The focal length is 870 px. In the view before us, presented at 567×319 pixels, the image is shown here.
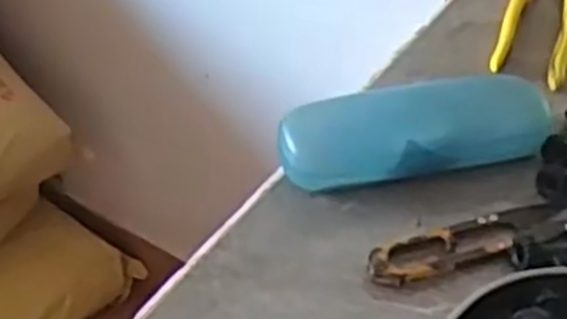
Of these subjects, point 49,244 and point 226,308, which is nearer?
point 226,308

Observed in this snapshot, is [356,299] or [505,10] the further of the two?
[505,10]

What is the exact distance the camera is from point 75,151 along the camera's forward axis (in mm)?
1163

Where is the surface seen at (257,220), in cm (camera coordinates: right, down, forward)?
(-1.3, 3.1, 44.8)

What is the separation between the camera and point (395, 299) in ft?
1.355

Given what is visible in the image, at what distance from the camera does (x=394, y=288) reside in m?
0.416

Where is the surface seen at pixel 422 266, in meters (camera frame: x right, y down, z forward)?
(0.067, 0.051, 0.419)

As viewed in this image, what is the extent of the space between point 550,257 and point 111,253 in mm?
1027

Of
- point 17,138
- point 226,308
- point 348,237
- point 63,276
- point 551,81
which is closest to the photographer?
point 226,308

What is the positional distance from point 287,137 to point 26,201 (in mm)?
914

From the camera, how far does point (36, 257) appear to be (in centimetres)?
129.9

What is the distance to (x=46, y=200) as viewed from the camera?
1354mm

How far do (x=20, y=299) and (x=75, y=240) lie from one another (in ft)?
0.452

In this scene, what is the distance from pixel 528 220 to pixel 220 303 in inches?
6.60

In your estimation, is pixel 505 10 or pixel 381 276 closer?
pixel 381 276

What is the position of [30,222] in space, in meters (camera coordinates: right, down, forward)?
(-0.388, 0.096, 1.327)

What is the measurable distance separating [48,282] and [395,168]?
939mm

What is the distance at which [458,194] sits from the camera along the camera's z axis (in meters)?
0.475

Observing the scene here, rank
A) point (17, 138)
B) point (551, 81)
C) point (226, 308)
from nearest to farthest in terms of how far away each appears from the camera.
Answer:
point (226, 308) → point (551, 81) → point (17, 138)

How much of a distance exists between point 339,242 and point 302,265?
0.026 m

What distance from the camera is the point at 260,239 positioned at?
0.436 meters

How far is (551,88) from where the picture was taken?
53.4cm

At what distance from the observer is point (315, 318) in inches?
15.82
